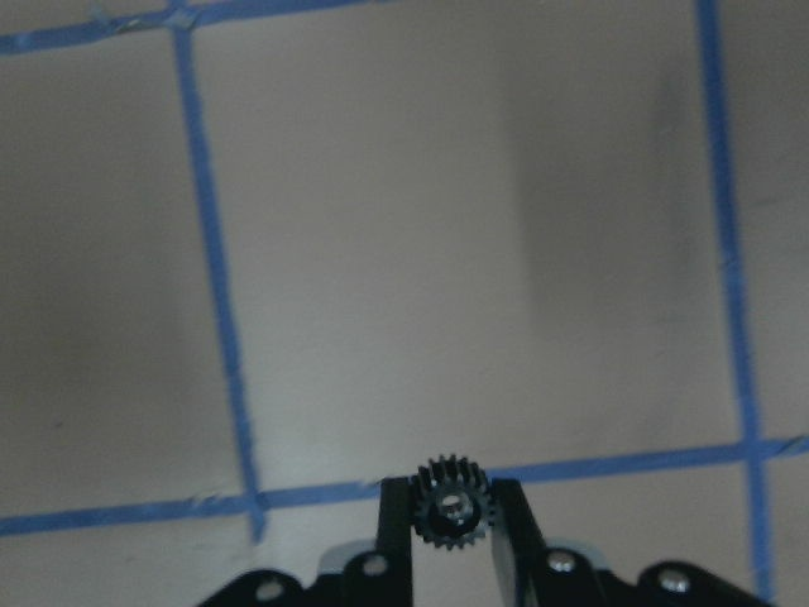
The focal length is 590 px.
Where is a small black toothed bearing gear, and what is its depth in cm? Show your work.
Position in the image: (453, 505)
Edge pixels: (448, 460), (456, 545)
Apparent span = √((456 - 448)² + (545 - 460)²) = 85 px
Real span ≈ 2.1 cm
Distance = focal length × real span / apparent span = 590 × 2.1 / 85 = 14.6 cm
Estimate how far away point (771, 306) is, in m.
0.278
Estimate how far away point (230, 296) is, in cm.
28.6
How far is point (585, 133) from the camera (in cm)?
27.3
